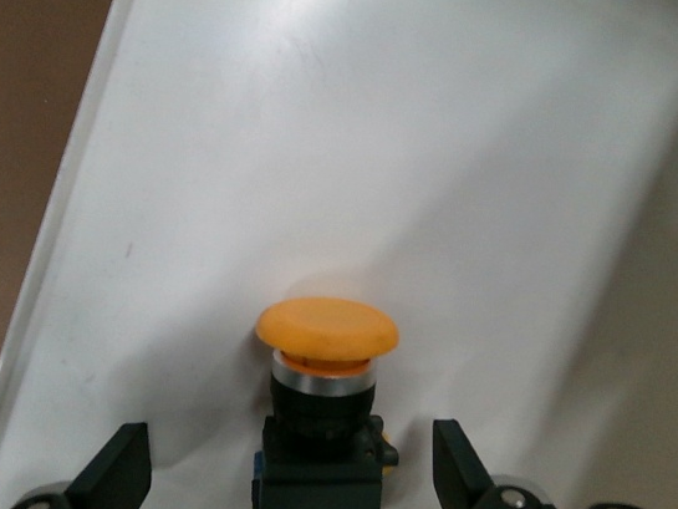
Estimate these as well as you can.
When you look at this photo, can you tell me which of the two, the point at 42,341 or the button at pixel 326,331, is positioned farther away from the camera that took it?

point at 42,341

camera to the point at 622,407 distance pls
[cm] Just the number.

17.1

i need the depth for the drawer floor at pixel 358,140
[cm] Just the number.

14.7

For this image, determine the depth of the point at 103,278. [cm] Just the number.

14.4

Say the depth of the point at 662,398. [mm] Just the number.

167

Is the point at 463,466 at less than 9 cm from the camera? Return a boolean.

false

